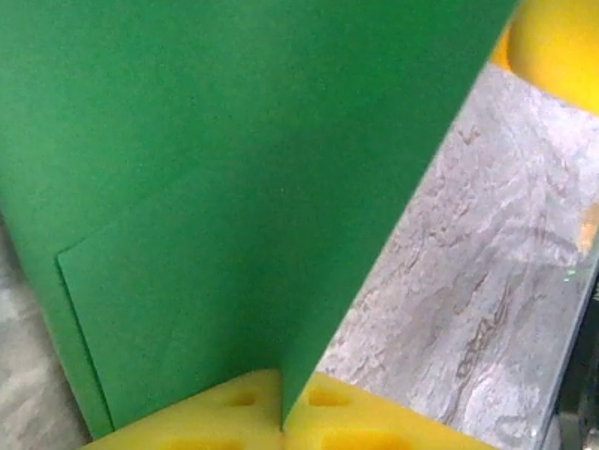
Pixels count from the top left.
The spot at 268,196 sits 3.1 in from the camera.
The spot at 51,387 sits 2.8 in from the camera.
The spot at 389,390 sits 5.7 in from the camera.
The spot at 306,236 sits 3.1 in from the camera.
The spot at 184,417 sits 3.0 in from the camera.
